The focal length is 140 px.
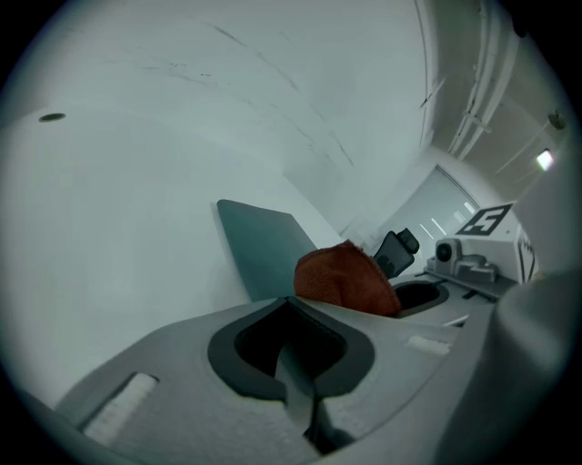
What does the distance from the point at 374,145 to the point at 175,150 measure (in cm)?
116.2

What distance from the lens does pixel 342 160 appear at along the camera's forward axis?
2.575 feet

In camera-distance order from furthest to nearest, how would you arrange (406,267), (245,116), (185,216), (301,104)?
(406,267), (301,104), (245,116), (185,216)

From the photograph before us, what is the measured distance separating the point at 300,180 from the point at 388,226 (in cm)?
206.5

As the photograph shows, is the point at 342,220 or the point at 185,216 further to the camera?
the point at 342,220

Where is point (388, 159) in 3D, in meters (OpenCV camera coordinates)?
(0.982, -0.706, 1.101)

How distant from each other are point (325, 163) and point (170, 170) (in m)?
0.750

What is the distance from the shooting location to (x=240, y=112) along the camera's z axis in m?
0.343

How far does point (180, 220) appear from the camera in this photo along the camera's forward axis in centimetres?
12.4

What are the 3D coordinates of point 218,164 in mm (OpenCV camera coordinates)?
(-156, -144, 265)

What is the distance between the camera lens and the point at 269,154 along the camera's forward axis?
52.2cm

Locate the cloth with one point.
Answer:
(345, 278)

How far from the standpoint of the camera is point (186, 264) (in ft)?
0.330

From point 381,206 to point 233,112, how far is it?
2443 mm

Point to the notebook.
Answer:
[264,245]

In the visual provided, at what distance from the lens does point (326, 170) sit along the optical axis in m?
0.782

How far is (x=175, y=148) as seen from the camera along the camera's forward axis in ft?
0.647

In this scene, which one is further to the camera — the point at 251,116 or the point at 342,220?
the point at 342,220

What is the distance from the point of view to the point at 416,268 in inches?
67.94
